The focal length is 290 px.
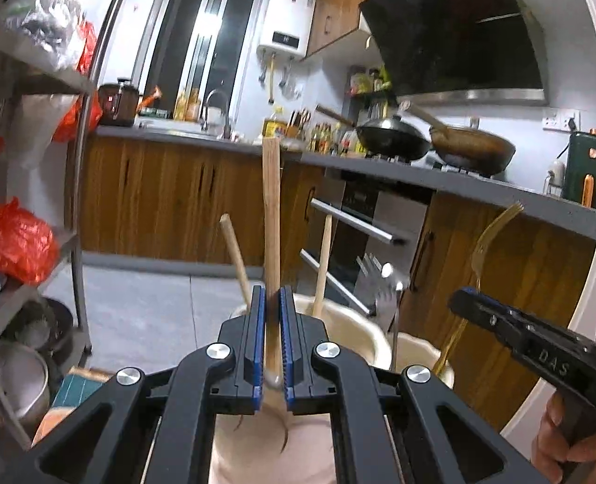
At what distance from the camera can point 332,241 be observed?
102.9 cm

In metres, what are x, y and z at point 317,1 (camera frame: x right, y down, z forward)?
(0.200, -1.788, 1.598)

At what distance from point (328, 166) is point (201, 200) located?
2.440 ft

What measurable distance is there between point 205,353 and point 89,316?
1.256 meters

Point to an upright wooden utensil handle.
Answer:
(272, 209)

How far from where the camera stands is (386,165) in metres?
0.739

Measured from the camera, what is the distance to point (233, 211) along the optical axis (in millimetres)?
1540

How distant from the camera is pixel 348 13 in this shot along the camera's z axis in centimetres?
125.0

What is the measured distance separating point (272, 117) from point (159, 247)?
120.3 cm

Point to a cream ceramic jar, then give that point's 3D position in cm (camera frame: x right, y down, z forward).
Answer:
[273,457], at (-0.8, 10.4, 11.0)

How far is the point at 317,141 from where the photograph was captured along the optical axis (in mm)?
1796

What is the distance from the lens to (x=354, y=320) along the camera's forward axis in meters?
0.163

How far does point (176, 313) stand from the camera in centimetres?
120.9

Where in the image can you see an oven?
(367, 237)

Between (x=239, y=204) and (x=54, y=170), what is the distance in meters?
1.019

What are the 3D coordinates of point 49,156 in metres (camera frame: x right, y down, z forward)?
(-1.117, -0.376, 0.897)

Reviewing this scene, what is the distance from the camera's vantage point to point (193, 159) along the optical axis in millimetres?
1369

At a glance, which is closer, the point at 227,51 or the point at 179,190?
the point at 179,190

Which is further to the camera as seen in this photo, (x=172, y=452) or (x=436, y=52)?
(x=436, y=52)

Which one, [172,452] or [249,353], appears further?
[249,353]
